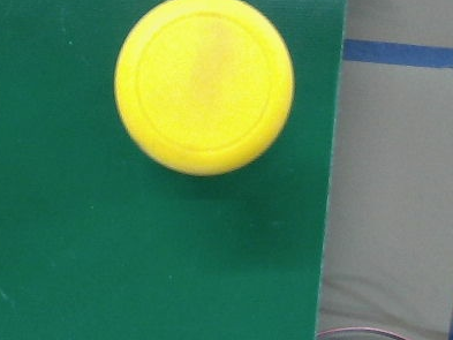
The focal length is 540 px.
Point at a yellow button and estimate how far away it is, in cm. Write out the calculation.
Position in the image: (204, 68)
Opposite edges: (115, 84), (293, 84)
Size in pixels = 293 − 115 = 178 px
Real size ≈ 4.8 cm
Distance from the camera = focal length × real size / size in pixels = 540 × 4.8 / 178 = 14.6 cm
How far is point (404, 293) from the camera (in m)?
0.275
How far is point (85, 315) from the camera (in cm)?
19.2
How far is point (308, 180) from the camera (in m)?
0.187
